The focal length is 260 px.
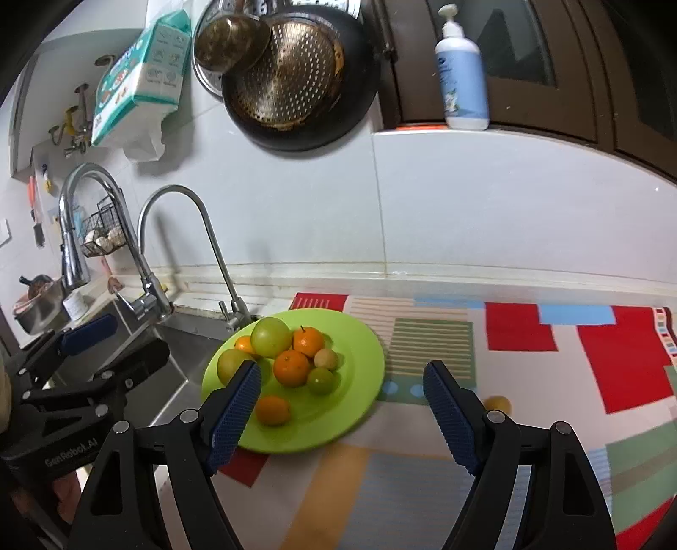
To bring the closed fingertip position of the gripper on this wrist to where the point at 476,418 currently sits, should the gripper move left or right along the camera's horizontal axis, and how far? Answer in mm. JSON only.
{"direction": "right", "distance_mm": 44}

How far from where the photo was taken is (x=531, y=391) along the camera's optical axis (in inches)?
8.30

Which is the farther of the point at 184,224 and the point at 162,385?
the point at 184,224

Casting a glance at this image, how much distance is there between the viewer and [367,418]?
0.764ft

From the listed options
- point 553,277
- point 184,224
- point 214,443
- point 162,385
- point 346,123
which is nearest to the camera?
point 214,443

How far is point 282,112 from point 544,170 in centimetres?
33.4

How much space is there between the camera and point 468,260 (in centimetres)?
33.4

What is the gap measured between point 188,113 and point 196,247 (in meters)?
0.278

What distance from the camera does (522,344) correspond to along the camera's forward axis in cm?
26.6

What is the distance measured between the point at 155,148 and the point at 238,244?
25.2 cm

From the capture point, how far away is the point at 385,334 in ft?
1.090

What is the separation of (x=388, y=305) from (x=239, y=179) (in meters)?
0.308

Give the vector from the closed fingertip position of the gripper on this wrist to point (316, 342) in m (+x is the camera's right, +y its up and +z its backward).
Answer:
(-0.031, -0.024, -0.168)

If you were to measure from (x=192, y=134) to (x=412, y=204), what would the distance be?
0.391m

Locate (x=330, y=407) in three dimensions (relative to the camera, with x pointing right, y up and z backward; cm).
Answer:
(-1.2, -11.5, -24.1)

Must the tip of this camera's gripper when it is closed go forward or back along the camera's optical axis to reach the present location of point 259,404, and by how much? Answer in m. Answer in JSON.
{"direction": "forward", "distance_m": 0.098}

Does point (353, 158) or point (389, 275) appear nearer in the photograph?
point (353, 158)

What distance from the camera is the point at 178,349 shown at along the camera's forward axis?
1.311 feet

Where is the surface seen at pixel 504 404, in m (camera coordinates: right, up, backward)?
(0.149, -0.104, -0.189)

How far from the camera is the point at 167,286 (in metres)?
0.575

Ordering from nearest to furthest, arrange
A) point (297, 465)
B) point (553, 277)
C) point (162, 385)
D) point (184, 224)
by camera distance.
point (297, 465) → point (553, 277) → point (162, 385) → point (184, 224)

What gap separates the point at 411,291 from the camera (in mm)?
369

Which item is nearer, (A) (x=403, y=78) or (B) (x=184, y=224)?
(A) (x=403, y=78)

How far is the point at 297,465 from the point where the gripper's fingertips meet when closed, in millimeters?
144

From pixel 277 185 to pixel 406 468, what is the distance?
0.387 m

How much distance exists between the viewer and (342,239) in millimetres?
378

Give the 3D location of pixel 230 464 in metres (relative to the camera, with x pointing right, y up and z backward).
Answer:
(-0.109, -0.169, -0.195)
